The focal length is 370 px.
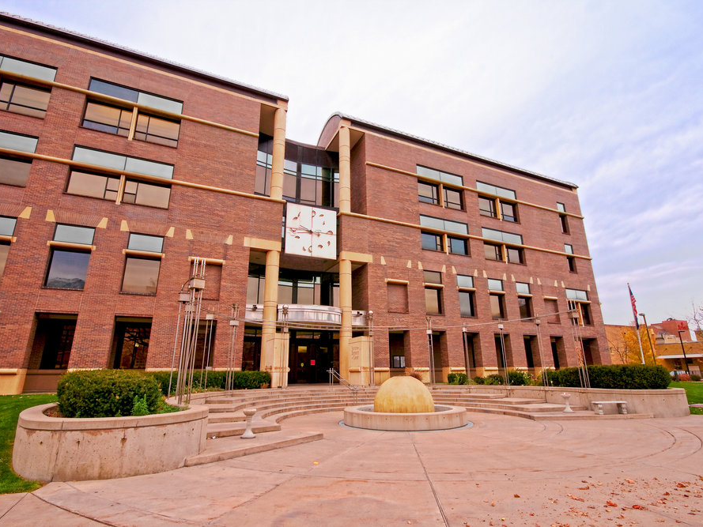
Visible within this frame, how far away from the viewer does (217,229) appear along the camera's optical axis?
992 inches

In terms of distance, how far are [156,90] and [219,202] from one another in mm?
9550

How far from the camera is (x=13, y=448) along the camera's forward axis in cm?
698

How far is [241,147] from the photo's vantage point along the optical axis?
27814 millimetres

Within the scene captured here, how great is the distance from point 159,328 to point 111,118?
49.4 ft

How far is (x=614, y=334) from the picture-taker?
236 feet

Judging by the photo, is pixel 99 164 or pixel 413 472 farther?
pixel 99 164

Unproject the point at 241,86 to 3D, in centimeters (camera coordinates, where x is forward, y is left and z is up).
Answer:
(2919, 880, 1419)

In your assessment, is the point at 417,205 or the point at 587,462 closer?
the point at 587,462

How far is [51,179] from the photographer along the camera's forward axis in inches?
870

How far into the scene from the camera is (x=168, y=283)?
22.9m

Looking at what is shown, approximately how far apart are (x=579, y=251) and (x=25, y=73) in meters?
51.7

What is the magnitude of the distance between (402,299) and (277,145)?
16.1 meters

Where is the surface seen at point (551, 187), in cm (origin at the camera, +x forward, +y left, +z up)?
(4278, -2338, 888)

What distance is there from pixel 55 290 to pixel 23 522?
20.7 meters

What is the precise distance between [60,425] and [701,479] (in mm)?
11020

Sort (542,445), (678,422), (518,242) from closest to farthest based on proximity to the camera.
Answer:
(542,445), (678,422), (518,242)

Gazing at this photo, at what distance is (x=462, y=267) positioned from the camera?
3393cm

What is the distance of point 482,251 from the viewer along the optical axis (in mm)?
35412

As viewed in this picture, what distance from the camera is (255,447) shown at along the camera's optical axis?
27.7ft

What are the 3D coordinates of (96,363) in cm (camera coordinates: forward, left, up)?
(2042, 1430, -559)

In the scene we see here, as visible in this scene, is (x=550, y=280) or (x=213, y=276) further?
(x=550, y=280)

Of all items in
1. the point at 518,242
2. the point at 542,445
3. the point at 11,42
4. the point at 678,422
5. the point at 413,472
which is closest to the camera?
the point at 413,472
